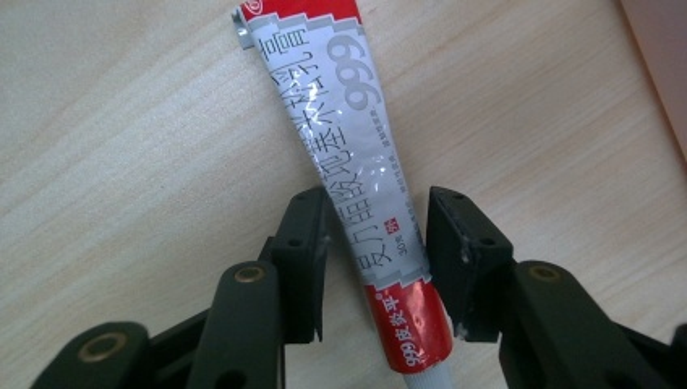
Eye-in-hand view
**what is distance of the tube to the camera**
The tube is at a depth of 8.2 centimetres.

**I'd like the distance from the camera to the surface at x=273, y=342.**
Measured from the camera, the surface at x=273, y=342 is 5.2 centimetres away.

